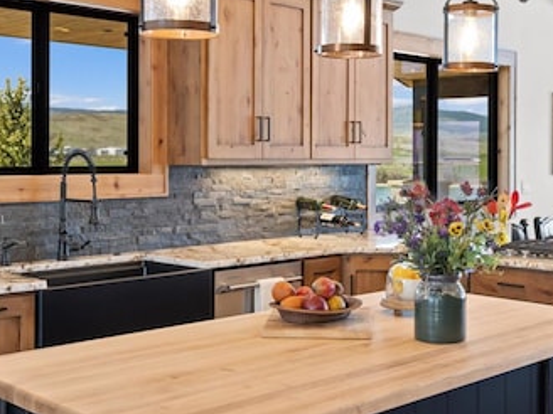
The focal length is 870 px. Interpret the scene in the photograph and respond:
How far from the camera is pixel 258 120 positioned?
493cm

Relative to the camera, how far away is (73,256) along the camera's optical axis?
447cm

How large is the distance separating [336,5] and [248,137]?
2.49m

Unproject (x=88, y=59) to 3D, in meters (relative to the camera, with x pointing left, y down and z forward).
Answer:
(1.00, -0.79, 4.70)

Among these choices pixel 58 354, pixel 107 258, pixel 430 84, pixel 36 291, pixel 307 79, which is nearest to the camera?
pixel 58 354

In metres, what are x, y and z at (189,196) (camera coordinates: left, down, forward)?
(0.50, -0.06, 5.06)

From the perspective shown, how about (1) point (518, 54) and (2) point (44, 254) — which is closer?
(2) point (44, 254)

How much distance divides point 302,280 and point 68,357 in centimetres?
247

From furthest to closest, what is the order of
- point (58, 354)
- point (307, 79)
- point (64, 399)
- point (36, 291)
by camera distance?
point (307, 79) > point (36, 291) > point (58, 354) > point (64, 399)

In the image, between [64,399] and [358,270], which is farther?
[358,270]

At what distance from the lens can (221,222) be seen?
5228 millimetres

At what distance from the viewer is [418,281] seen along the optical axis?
2749 millimetres

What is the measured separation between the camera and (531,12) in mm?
7511

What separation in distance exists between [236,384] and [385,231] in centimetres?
67

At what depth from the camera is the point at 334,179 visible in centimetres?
591

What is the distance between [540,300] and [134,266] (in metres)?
2.03

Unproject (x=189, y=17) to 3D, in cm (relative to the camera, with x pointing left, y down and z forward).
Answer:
(21, -45, 209)

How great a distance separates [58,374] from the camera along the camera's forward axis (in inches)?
84.2

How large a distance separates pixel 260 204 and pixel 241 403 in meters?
3.58

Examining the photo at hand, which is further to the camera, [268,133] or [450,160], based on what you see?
[450,160]

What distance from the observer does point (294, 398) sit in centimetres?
191

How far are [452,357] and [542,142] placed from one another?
5.82 m

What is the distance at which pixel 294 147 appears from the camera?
5.12 m
